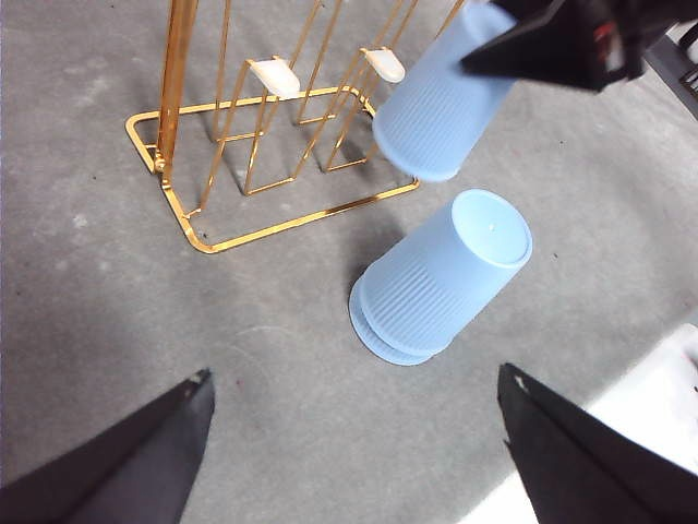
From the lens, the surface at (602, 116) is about 694 millimetres away.
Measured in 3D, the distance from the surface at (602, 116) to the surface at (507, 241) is 512 millimetres.
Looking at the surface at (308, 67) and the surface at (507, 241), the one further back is the surface at (308, 67).
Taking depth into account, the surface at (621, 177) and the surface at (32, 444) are 661 millimetres apart.
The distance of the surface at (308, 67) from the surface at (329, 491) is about 387 millimetres.
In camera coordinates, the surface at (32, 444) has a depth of 261 millimetres.
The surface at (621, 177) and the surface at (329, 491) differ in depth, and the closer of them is the surface at (329, 491).
